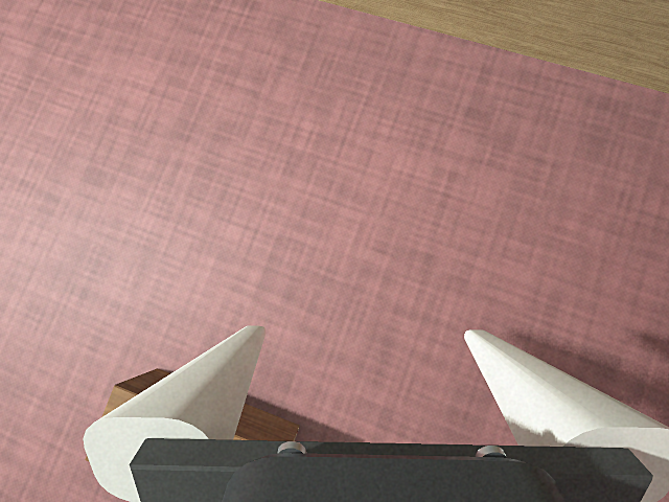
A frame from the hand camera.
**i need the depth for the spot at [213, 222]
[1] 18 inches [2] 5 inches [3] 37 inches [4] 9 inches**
4

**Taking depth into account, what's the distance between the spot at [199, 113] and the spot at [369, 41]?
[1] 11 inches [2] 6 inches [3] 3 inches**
2

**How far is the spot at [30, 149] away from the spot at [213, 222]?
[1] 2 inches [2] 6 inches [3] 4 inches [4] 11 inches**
2

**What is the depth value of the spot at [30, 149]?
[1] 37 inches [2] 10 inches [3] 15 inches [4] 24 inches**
2

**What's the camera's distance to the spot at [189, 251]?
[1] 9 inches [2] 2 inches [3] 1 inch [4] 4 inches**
1

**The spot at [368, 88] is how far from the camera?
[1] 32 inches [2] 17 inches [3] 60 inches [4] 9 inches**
4

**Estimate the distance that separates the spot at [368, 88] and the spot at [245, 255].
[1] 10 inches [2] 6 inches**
2

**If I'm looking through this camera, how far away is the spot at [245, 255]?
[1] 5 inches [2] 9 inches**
2

